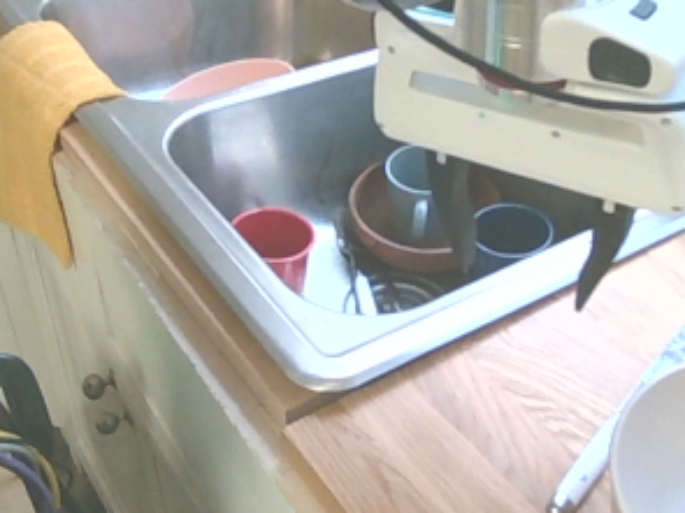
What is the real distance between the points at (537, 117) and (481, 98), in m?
0.034
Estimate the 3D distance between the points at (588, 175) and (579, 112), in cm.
3.7
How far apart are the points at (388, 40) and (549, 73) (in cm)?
11.3
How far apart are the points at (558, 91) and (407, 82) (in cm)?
9.8
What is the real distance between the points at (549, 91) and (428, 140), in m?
0.097
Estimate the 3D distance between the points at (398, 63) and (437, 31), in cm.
3.0
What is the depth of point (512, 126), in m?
0.513
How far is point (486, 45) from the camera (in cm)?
46.4
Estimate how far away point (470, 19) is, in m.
0.466
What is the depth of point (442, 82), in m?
0.528
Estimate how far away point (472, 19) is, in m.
0.464
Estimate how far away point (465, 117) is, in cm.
52.9
